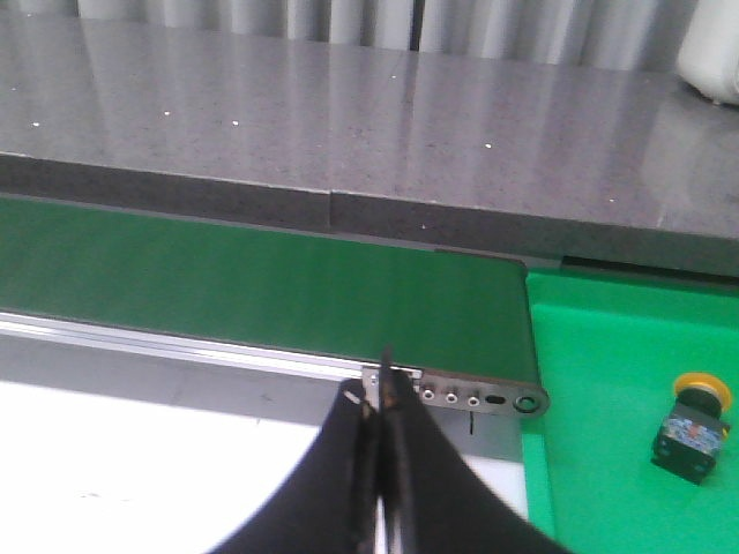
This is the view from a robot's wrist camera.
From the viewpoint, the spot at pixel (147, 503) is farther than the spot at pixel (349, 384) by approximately 0.252 m.
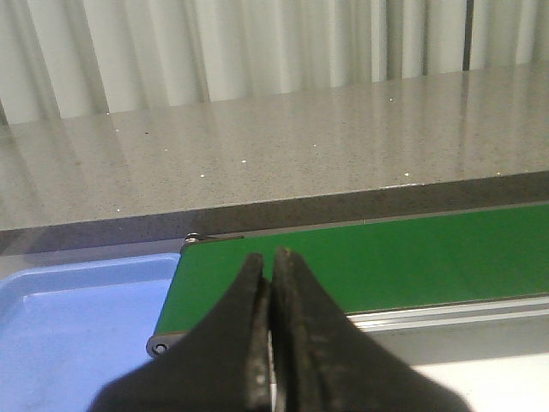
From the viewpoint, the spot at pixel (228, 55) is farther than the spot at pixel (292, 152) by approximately 0.373 m.
